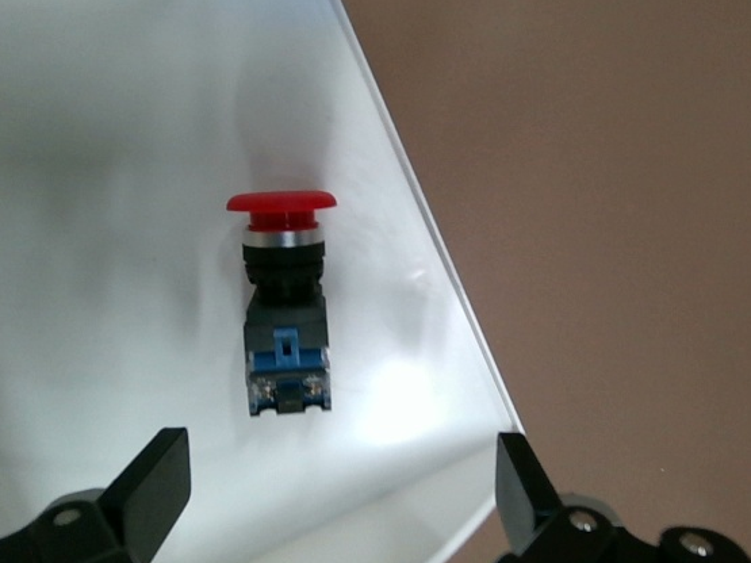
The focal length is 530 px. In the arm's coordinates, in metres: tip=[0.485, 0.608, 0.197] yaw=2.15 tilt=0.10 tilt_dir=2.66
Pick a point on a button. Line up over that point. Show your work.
Button: pixel (282, 302)
Spot straight below the gripper: (339, 344)
Error right in the picture ≈ -0.022 m
Error up in the picture ≈ 0.042 m
Picture right, in the arm's axes = (cos(yaw), sin(yaw)) = (cos(2.15), sin(2.15)) = (-0.547, 0.837)
Picture up, in the arm's axes = (-sin(yaw), cos(yaw)) = (-0.837, -0.547)
Move = error right × picture right + error up × picture up = -0.022 × (-0.547, 0.837) + 0.042 × (-0.837, -0.547) = (-0.023, -0.041) m
Target = tip + move = (0.485, 0.608) + (-0.023, -0.041) = (0.462, 0.567) m
Distance to move = √((-0.023)² + (-0.041)²) = 0.047 m
Lined up before the move (within 0.02 m)? 0.047 ≥ 0.02, so no
